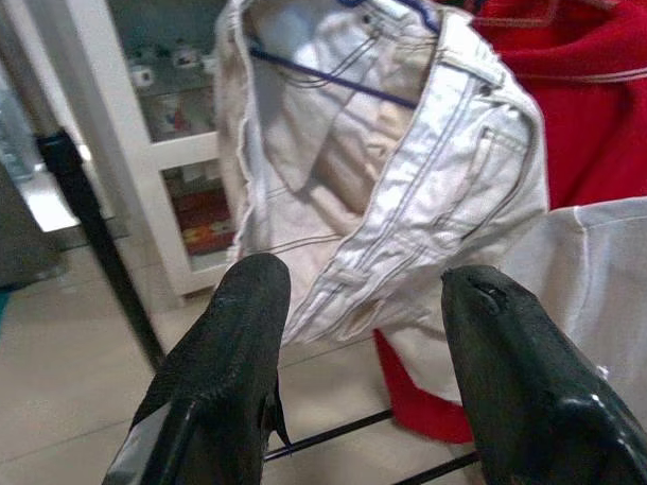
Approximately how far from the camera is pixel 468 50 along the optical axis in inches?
9.52

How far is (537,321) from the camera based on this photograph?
70 mm

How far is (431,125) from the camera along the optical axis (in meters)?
0.249

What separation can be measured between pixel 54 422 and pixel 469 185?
2.986 feet

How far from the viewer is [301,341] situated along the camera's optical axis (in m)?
0.317

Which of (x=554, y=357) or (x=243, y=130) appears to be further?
(x=243, y=130)

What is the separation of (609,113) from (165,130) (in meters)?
0.816

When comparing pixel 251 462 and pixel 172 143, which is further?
pixel 172 143

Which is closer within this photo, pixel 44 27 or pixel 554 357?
pixel 554 357

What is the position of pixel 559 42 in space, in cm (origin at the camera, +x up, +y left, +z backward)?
(16.0, -18.9, -33.7)

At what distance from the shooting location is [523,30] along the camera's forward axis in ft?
1.136

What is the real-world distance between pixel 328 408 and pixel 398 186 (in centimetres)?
67.1

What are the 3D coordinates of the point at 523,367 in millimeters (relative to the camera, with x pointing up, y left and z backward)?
(-19, -30, -63)

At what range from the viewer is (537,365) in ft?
0.203

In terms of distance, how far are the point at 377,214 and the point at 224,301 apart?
19.4 cm

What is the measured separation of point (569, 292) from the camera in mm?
329

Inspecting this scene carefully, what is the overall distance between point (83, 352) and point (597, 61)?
100.3cm

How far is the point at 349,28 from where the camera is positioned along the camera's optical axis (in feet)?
0.972

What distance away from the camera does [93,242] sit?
1.151 ft

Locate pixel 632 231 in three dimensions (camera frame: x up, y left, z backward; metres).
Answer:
(0.007, -0.211, -0.284)

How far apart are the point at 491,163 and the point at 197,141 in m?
0.774

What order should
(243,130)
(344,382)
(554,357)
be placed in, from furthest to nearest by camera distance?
(344,382) → (243,130) → (554,357)

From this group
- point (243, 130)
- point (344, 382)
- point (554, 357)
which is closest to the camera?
point (554, 357)
